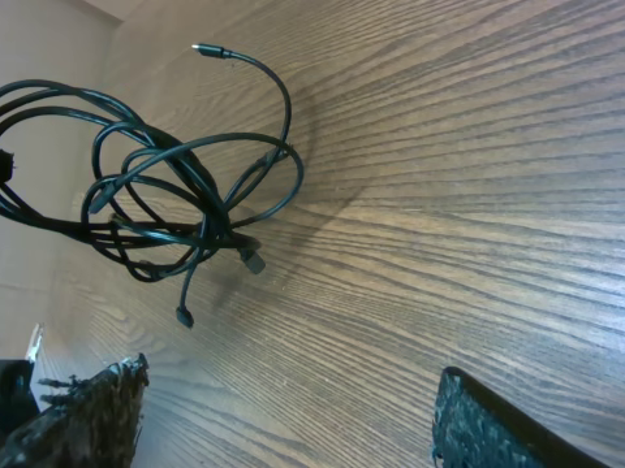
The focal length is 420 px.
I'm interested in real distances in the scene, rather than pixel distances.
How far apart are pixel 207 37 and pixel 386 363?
0.466 metres

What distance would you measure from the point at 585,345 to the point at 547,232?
0.051 meters

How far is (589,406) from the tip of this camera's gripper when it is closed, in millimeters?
147

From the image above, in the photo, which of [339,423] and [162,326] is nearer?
[339,423]

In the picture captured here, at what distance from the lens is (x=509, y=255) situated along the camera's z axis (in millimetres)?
210

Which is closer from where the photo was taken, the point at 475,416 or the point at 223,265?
the point at 475,416

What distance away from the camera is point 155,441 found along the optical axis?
430 mm

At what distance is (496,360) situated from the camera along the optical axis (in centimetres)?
20.5

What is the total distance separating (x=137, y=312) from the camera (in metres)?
0.526

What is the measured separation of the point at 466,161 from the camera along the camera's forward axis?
23.6 cm

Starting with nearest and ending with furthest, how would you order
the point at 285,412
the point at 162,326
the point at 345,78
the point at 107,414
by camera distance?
1. the point at 107,414
2. the point at 285,412
3. the point at 345,78
4. the point at 162,326

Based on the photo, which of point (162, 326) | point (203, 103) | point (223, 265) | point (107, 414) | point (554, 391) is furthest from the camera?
point (203, 103)

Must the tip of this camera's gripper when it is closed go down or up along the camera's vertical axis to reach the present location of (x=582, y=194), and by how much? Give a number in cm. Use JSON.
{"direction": "up", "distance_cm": 5.2}

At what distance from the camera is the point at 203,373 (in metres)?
0.388

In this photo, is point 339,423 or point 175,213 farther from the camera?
point 175,213

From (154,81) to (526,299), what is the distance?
2.065 ft

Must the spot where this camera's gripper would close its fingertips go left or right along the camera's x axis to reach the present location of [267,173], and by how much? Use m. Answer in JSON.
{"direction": "left", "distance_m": 0.036}

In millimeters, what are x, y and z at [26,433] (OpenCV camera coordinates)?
(-42, 29, 59)

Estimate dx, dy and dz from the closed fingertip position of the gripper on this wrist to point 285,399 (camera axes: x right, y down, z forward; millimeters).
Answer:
(-15, 85, 209)

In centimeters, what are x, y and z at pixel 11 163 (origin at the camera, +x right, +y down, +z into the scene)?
(-17.2, -4.1, 23.2)

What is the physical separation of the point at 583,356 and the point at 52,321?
0.924m

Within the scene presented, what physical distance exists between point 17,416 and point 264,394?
3.721m

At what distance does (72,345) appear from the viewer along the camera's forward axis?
70.6 cm

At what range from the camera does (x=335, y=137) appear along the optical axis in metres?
0.317

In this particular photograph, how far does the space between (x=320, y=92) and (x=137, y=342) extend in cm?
37.2

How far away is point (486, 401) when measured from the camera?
7.7 cm

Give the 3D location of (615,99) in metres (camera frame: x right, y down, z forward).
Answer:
(0.133, -0.059, 0.190)
